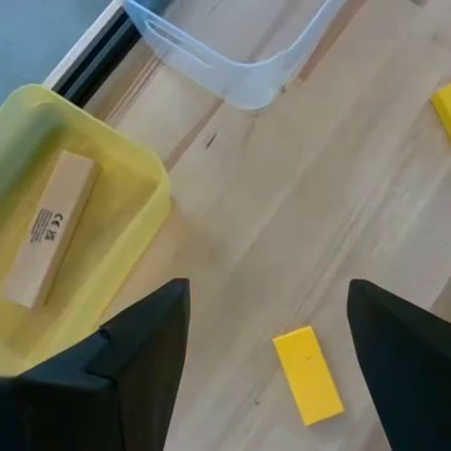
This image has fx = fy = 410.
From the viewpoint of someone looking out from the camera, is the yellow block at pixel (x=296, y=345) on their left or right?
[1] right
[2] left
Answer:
[1] right
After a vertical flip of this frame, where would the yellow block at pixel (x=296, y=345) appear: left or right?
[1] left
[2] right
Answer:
[2] right
